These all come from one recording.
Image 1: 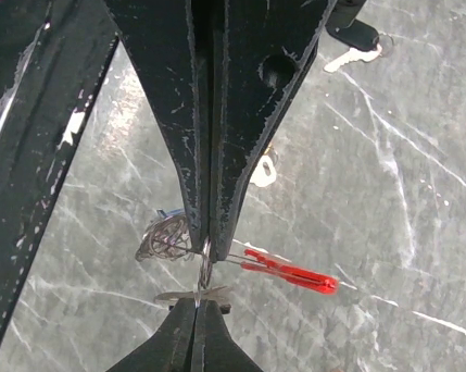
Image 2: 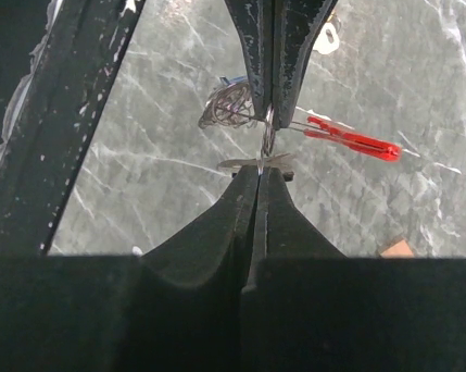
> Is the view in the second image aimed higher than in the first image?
no
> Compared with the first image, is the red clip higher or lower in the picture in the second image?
higher
